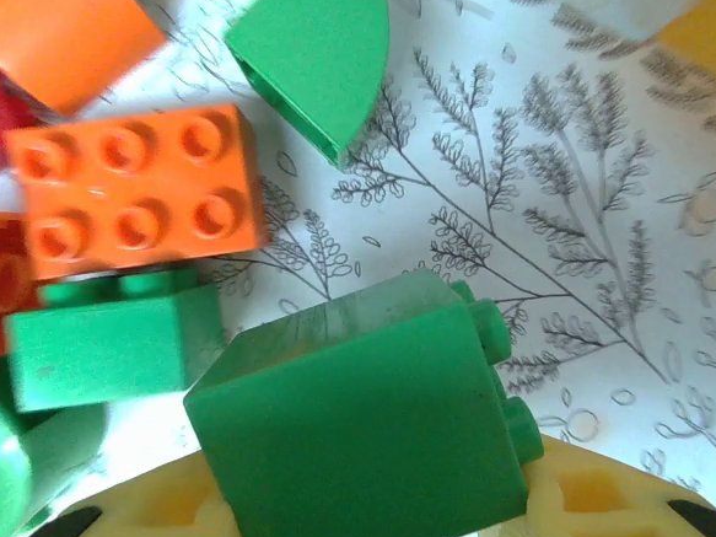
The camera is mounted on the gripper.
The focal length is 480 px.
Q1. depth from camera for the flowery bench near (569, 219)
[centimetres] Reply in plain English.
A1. Along the camera's viewing axis, the flowery bench near (569, 219) is 12.6cm out.

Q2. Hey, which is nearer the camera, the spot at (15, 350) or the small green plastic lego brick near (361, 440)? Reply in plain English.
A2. Comparing the spot at (15, 350) with the small green plastic lego brick near (361, 440), the nearer to the camera is the small green plastic lego brick near (361, 440).

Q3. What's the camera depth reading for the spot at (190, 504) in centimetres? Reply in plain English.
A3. The distance from the camera to the spot at (190, 504) is 7.1cm.

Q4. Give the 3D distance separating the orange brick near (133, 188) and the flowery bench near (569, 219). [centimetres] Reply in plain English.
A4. The distance separating the orange brick near (133, 188) and the flowery bench near (569, 219) is roughly 10.7cm.

